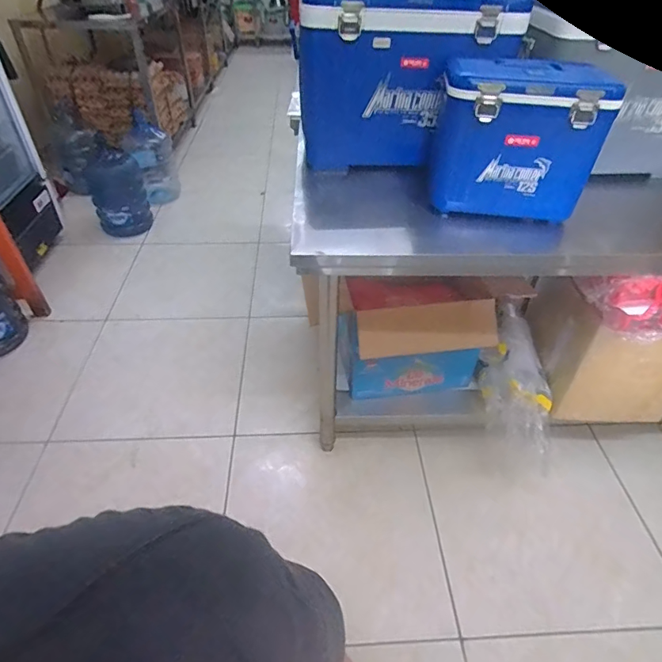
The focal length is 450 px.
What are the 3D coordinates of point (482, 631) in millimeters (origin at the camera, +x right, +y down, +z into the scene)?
(381, 754, 1141)

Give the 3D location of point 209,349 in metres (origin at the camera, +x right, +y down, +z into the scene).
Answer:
(-0.505, 0.077, 1.888)

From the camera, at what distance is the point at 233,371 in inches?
70.09

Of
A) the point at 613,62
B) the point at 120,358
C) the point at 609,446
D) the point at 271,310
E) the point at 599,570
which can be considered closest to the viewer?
the point at 613,62

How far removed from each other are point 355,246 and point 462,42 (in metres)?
0.518

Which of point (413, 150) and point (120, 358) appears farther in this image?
point (120, 358)

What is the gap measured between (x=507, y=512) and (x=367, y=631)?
1.760 ft

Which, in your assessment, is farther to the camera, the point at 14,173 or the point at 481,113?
the point at 14,173

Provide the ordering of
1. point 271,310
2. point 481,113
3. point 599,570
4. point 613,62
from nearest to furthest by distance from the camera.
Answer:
1. point 481,113
2. point 613,62
3. point 599,570
4. point 271,310

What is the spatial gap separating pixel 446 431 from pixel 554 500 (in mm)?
379

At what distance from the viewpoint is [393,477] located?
1.411 meters

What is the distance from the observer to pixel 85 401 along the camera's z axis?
170.5cm

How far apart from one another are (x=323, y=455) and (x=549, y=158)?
106.6 centimetres

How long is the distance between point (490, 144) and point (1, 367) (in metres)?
2.094

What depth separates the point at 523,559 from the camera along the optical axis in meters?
1.269

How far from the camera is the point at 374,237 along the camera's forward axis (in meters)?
1.096

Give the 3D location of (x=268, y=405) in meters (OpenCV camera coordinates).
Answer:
(-0.225, 0.271, 1.647)

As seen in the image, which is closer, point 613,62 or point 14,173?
point 613,62

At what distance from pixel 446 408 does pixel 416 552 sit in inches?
18.31

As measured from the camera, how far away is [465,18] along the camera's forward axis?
0.993 meters

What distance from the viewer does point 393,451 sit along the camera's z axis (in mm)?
1500

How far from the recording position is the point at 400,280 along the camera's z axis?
133.9cm

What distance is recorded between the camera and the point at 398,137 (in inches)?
46.23
